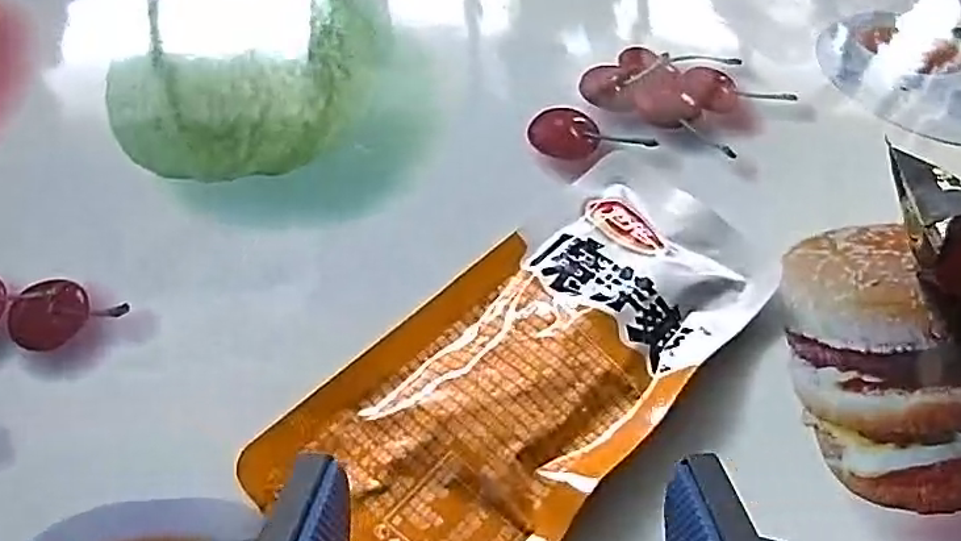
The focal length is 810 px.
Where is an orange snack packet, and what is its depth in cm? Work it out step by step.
Location: (488, 416)
Edge pixels: (420, 308), (607, 472)
Apparent size = √((607 − 420)² + (472 − 308)²) = 249 px
Actual size ≈ 5.0 cm
Depth = focal length × actual size / apparent size = 810 × 5.0 / 249 = 16.3 cm
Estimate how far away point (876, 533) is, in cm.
15.7
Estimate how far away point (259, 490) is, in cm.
13.6
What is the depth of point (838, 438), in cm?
16.9
